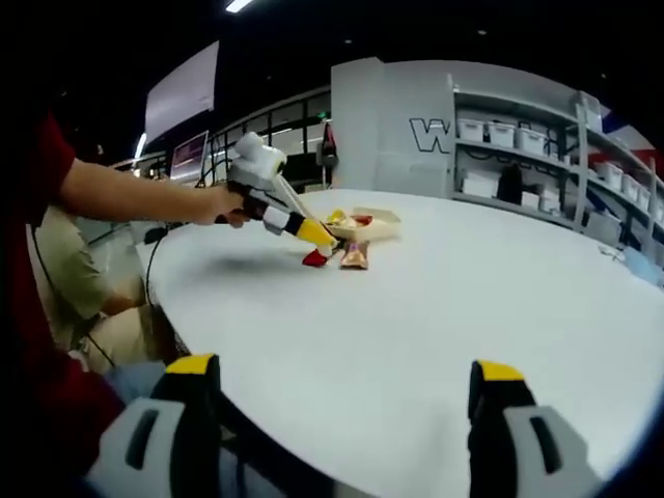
1. closer one? the point at x=397, y=420 / the point at x=525, y=272
The point at x=397, y=420.
2. So how far away from us is the point at x=274, y=323 in this picture? No need to be exact.
Roughly 20 centimeters.
3. From the camera, how far is the point at x=168, y=314? No need to be exact.
Roughly 20 centimeters.
4. how far the point at x=380, y=331 from the point at x=168, y=314
No need to be exact.
Roughly 24 centimeters.
5. Compute the norm of the vector from the point at x=274, y=323 to the point at x=390, y=125. No need to be exact.
Roughly 273 centimeters.
